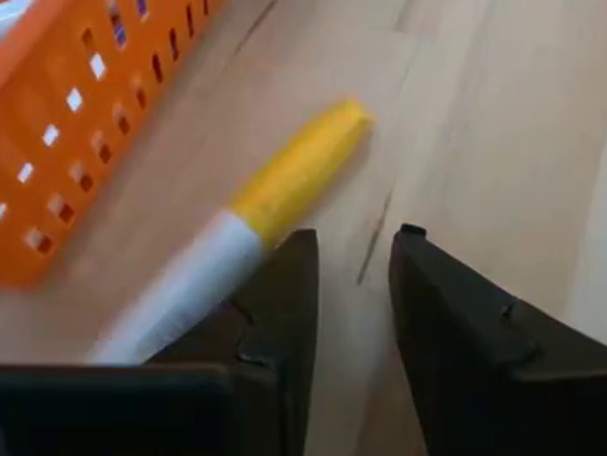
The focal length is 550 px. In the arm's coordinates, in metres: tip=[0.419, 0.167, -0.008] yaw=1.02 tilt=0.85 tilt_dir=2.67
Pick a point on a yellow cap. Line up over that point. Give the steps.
Yellow cap: at (281, 191)
Spot straight below the gripper: (357, 260)
Error right in the image ≈ -0.014 m
Error up in the image ≈ 0.011 m
Image right, in the arm's axes = (cos(yaw), sin(yaw)) = (cos(1.02), sin(1.02)) = (0.523, 0.852)
Image up, in the arm's axes = (-sin(yaw), cos(yaw)) = (-0.852, 0.523)
Move = error right * image right + error up * image up = -0.014 * (0.523, 0.852) + 0.011 * (-0.852, 0.523) = (-0.017, -0.006) m
New position = tip + move = (0.419, 0.167) + (-0.017, -0.006) = (0.402, 0.161) m
Distance to move = sqrt((-0.017)^2 + (-0.006)^2) = 0.018 m
Lined up before the move (within 0.02 m)? 0.018 < 0.02, so yes
